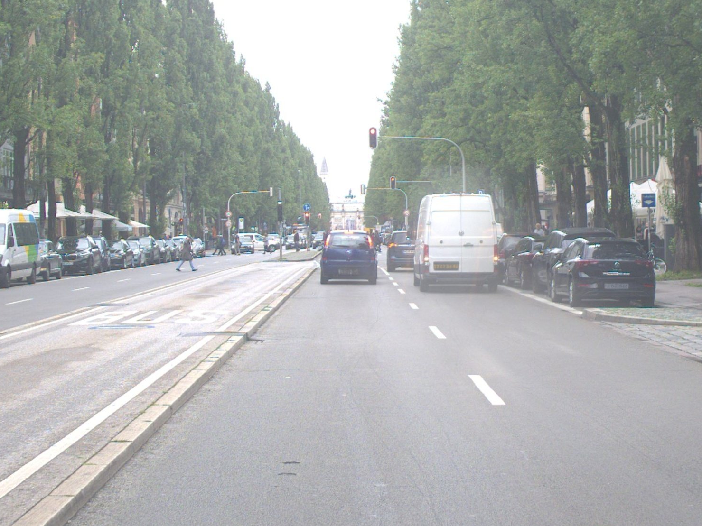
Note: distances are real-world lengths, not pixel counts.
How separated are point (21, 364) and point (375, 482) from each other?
334 inches

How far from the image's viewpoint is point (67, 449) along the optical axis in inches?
419

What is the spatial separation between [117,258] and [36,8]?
36.7 feet

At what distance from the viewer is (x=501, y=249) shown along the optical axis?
41042mm

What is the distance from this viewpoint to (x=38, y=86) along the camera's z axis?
69.3 m

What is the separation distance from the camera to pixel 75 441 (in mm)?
11141

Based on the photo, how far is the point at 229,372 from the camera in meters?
17.3

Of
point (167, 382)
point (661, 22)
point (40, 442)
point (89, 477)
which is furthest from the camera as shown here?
point (661, 22)

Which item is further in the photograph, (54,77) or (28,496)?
(54,77)

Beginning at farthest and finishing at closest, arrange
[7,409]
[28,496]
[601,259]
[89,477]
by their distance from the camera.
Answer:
[601,259] > [7,409] > [89,477] > [28,496]

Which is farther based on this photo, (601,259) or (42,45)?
(42,45)

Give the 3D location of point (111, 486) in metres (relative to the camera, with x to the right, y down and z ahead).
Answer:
(-1.38, 1.28, 9.39)

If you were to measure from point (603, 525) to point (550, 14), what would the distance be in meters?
51.0

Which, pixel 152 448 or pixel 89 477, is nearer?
pixel 89 477

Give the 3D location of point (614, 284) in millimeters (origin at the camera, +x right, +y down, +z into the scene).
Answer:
(5310, 429, 32729)

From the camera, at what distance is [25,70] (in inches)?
2735

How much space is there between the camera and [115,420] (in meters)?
12.2

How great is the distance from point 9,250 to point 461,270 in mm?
16908

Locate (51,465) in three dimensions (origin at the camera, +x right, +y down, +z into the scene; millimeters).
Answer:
(-1827, 1227, 9963)

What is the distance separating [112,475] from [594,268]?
24352mm

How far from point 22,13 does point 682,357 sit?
54132 millimetres

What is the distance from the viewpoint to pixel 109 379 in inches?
621

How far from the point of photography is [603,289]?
32651 millimetres
